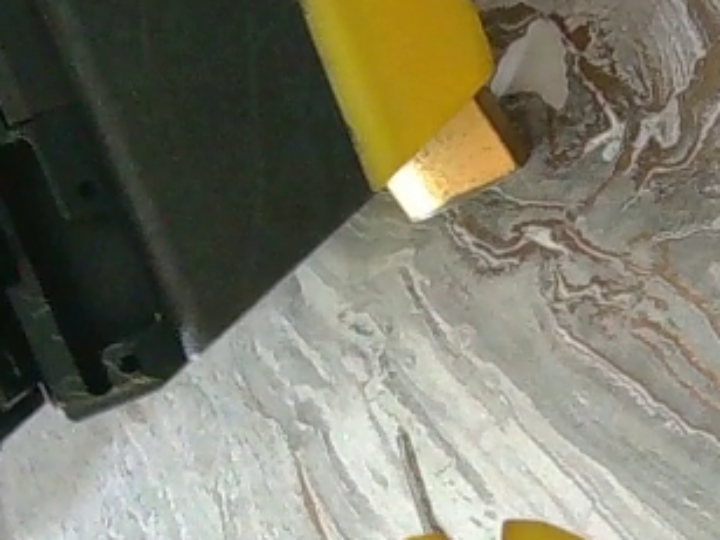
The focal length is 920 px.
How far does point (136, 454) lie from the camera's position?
0.28m

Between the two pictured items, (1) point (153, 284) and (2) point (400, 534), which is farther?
(2) point (400, 534)

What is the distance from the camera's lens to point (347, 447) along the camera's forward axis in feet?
0.69

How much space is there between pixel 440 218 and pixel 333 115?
73 millimetres

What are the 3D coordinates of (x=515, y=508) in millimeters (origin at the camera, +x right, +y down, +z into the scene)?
(30, 45, 172)

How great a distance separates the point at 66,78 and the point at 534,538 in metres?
0.09

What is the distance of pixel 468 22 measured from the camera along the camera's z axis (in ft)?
0.50

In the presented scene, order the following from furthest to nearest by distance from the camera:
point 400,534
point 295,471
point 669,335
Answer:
1. point 295,471
2. point 400,534
3. point 669,335

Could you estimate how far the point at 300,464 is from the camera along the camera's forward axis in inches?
8.79

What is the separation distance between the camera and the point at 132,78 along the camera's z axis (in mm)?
126

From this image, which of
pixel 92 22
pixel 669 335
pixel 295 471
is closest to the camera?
pixel 92 22

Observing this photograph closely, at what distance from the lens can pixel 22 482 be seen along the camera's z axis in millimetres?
338

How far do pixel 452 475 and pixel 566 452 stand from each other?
0.03 meters

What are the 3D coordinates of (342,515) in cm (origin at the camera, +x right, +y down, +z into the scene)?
(-0.3, 5.5, 20.9)

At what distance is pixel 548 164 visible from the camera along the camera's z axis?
179mm

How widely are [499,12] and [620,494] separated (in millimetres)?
105

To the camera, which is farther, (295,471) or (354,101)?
(295,471)

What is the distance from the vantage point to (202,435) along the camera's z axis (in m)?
0.26

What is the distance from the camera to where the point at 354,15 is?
0.13 m

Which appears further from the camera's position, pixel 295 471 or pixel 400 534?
pixel 295 471

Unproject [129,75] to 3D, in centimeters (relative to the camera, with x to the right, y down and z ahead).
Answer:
(-3.1, -2.6, 12.6)

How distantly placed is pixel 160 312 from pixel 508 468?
77mm

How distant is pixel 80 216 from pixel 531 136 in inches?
3.64
